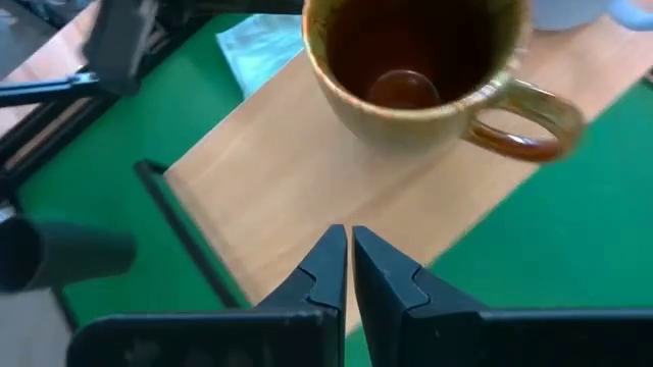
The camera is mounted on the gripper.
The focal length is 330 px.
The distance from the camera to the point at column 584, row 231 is 34.2cm.
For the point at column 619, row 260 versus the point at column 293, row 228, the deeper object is the point at column 619, row 260.
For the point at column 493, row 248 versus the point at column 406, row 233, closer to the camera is the point at column 406, row 233.
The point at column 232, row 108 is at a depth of 45.8cm.
